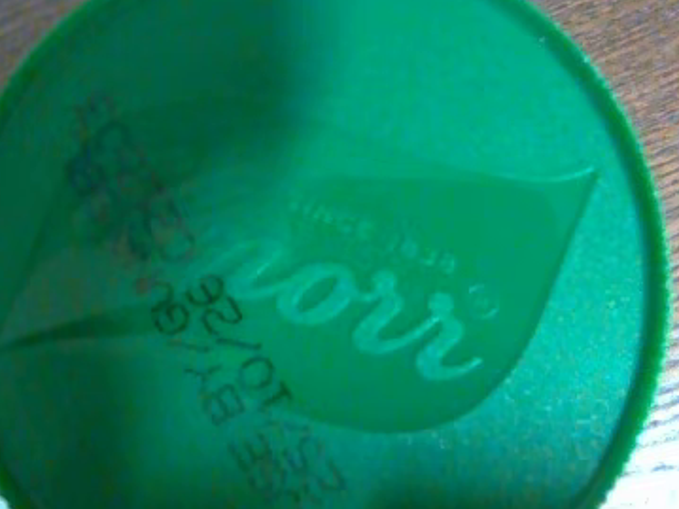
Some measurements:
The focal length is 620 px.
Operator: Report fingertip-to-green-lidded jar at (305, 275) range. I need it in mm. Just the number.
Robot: 46
